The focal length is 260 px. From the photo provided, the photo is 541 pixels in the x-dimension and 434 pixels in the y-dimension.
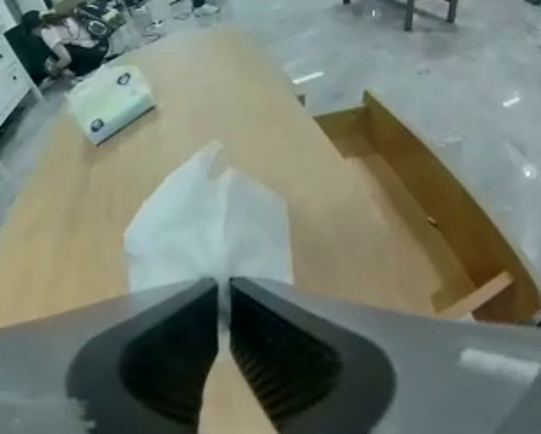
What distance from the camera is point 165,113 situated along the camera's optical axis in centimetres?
38.2

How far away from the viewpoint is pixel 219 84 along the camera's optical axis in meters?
0.41

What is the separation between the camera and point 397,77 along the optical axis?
3.516ft

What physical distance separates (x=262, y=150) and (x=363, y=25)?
1.71m

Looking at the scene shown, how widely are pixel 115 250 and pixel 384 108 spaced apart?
1.406ft

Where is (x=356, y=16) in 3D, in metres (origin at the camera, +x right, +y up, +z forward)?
(0.683, 1.357, 1.504)

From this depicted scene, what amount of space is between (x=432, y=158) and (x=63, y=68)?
7.859 ft

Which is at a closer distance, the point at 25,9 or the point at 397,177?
the point at 397,177

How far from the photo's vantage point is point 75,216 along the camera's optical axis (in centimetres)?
28.7

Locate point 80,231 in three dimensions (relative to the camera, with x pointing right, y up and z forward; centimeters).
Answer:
(-22.8, -3.0, 27.4)

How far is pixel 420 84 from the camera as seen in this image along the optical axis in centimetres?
103.0

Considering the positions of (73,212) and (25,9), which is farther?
(25,9)

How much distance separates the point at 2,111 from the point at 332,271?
2212 millimetres

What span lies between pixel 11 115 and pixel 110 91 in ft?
7.77

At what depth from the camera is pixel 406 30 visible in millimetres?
1319

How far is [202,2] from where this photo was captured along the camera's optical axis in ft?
6.18

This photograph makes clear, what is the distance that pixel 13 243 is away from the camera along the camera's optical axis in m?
0.27

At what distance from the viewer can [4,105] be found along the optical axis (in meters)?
1.14

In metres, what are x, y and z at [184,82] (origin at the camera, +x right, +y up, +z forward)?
(-0.159, 0.253, 0.431)

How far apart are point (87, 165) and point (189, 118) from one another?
18.1 centimetres

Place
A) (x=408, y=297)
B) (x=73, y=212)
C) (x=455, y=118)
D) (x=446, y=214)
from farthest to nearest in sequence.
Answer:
1. (x=455, y=118)
2. (x=446, y=214)
3. (x=73, y=212)
4. (x=408, y=297)

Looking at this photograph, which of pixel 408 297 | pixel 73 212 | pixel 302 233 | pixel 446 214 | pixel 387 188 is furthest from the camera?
pixel 387 188

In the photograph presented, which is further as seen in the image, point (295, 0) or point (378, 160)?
point (295, 0)
